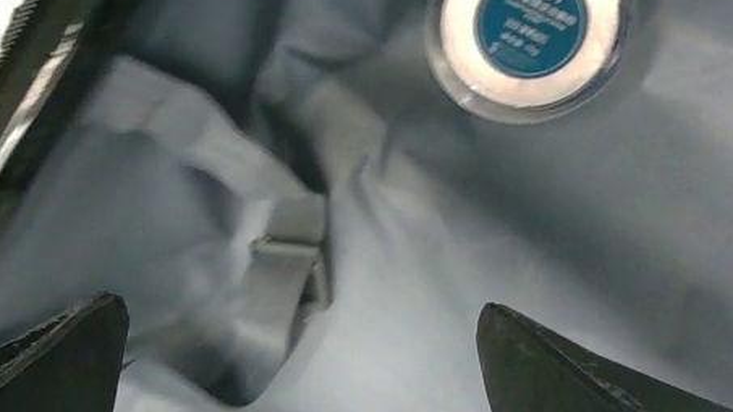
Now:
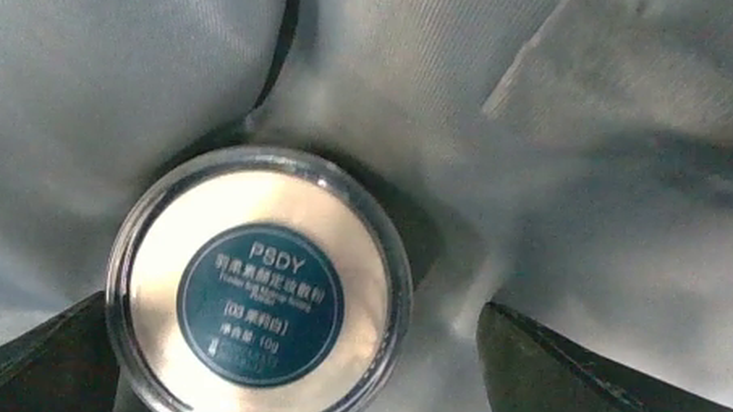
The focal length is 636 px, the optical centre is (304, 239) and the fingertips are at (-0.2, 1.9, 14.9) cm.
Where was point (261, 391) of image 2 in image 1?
[520, 81]
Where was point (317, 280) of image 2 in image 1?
[572, 10]
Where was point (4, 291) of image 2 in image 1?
[353, 2]
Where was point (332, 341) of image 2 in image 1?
[574, 53]
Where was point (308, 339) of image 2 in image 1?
[558, 49]
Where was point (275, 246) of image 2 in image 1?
out of view
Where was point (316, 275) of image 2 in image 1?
[572, 6]
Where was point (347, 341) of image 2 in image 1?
[583, 55]
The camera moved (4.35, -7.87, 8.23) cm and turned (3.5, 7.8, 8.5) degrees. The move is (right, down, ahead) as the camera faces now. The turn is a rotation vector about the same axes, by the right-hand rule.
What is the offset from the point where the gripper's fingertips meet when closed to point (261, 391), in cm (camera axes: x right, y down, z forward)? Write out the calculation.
Same point in image 1: (520, 81)
Lens distortion: small
Without the rotation = (520, 81) rotated by (-3.5, -7.8, -8.5) degrees = (404, 104)
Shift in y = 104 - 391 = -287 px
Pixels from centre = 104 - 239 = -135 px
Depth = (focal length · move down - pixels from centre · move ahead) / shift = (636 · (-7.87) - (-135) · 8.23) / (-287) = (-5005.32 - (-1111.05)) / (-287) = -3894.27 / (-287) = 13.6 cm
Right of the camera = (x - centre x) · depth / focal length = (261 - 304) · 13.6 / 636 = -0.9 cm
Down from the camera = (y - centre y) · depth / focal length = (391 - 239) · 13.6 / 636 = 3.3 cm
From the fingertips = (right, down, depth) - fingertips = (-0.9, 3.3, 13.6) - (-0.2, 1.9, 14.9) = (-0.7, 1.4, -1.3) cm
Between the fingers? yes
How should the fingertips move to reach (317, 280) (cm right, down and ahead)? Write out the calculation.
Same point in image 1: (572, 10)
Lens distortion: small
Without the rotation = (572, 10) rotated by (-3.5, -7.8, -8.5) degrees = (440, 33)
Shift in y = 33 - 280 = -247 px
Pixels from centre = 33 - 239 = -206 px
Depth = (focal length · move down - pixels from centre · move ahead) / shift = (636 · (-7.87) - (-206) · 8.23) / (-247) = (-5005.32 - (-1695.38)) / (-247) = -3309.94 / (-247) = 13.4 cm
Right of the camera = (x - centre x) · depth / focal length = (317 - 304) · 13.4 / 636 = 0.3 cm
Down from the camera = (y - centre y) · depth / focal length = (280 - 239) · 13.4 / 636 = 0.9 cm
From the fingertips = (right, down, depth) - fingertips = (0.3, 0.9, 13.4) - (-0.2, 1.9, 14.9) = (0.5, -1.0, -1.5) cm
Between the fingers? no
